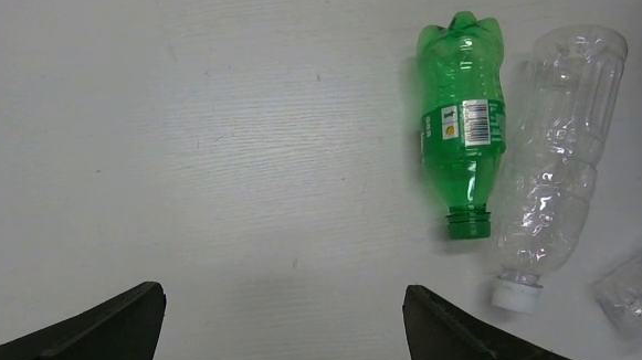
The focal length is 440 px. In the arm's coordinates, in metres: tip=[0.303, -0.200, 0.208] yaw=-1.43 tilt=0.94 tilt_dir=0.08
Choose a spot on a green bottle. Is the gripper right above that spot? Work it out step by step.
Green bottle: at (460, 130)
Spot straight below the gripper: (271, 278)
Offset right in the image ≈ 0.128 m
Offset up in the image ≈ 0.103 m
Image right, in the arm's axes = (cos(yaw), sin(yaw)) = (cos(-1.43), sin(-1.43)) = (0.140, -0.990)
Image up, in the arm's axes = (-sin(yaw), cos(yaw)) = (0.990, 0.140)
Move = offset right · image right + offset up · image up = 0.128 · (0.140, -0.990) + 0.103 · (0.990, 0.140) = (0.120, -0.112) m
Goal = tip + move = (0.303, -0.200) + (0.120, -0.112) = (0.423, -0.312) m
Length of the move = √(0.120² + (-0.112)²) = 0.164 m
Lined up (within 0.02 m)? 0.164 ≥ 0.02, so no
